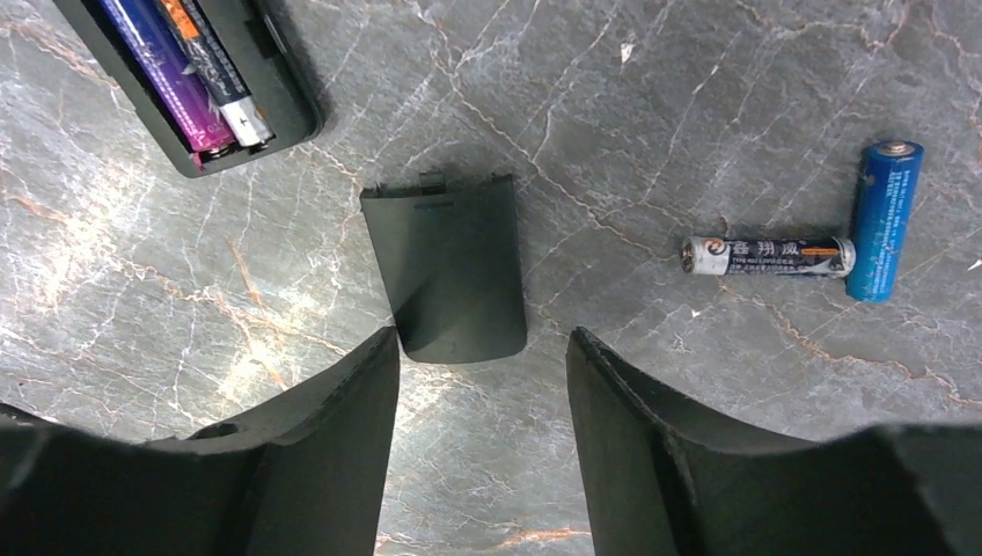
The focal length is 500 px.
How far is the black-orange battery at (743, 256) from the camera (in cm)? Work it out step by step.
Actual size ≈ 4.3 cm
Opposite edges: (681, 256), (855, 257)
Size in the image = √((855 − 681)² + (257 − 256)²) = 174 px
Depth = focal length × actual size ÷ size in the image = 500 × 4.3 ÷ 174 = 12.4 cm
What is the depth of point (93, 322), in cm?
15.4
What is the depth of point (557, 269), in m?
0.141
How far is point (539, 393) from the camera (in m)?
0.169
